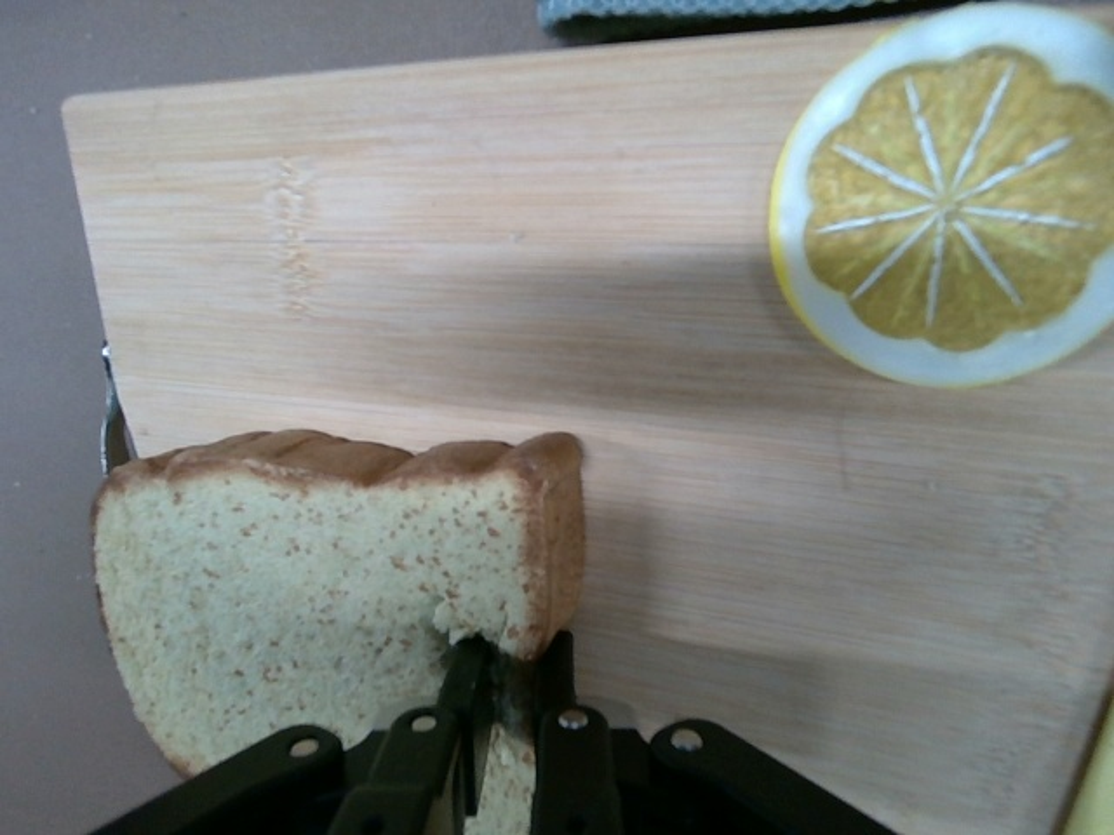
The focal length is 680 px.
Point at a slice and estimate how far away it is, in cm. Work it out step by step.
Position in the image: (288, 574)
Opposite edges: (324, 435), (375, 717)
Size in the image = √((375 − 324)² + (717 − 435)²) = 287 px
Physical size ≈ 7.0 cm
Distance from the camera = focal length × physical size ÷ size in the image = 680 × 7.0 ÷ 287 = 16.6 cm
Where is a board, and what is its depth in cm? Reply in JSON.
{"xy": [848, 566], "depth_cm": 13.3}
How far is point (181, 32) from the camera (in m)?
0.16
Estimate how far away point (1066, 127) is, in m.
0.10
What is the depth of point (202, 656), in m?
0.18
